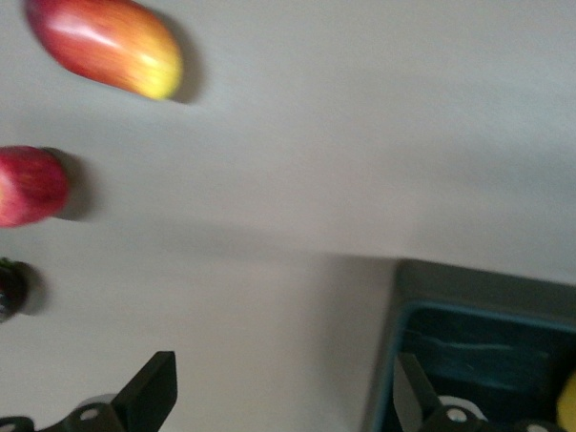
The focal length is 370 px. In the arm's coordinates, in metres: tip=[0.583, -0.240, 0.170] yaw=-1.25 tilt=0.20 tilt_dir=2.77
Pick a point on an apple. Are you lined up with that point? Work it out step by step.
Apple: at (34, 186)
Going straight down, the gripper lands at: (322, 254)
Offset right in the image ~ -0.231 m
Offset up in the image ~ 0.069 m
Image right, in the arm's axes = (cos(yaw), sin(yaw)) = (cos(-1.25), sin(-1.25)) = (0.315, -0.949)
Image up, in the arm's axes = (-sin(yaw), cos(yaw)) = (0.949, 0.315)
Move = offset right * image right + offset up * image up = -0.231 * (0.315, -0.949) + 0.069 * (0.949, 0.315) = (-0.007, 0.241) m
Goal = tip + move = (0.583, -0.240) + (-0.007, 0.241) = (0.576, 0.001) m
Length of the move = sqrt((-0.007)**2 + 0.241**2) = 0.241 m
Lined up (within 0.02 m)? 0.241 >= 0.02, so no
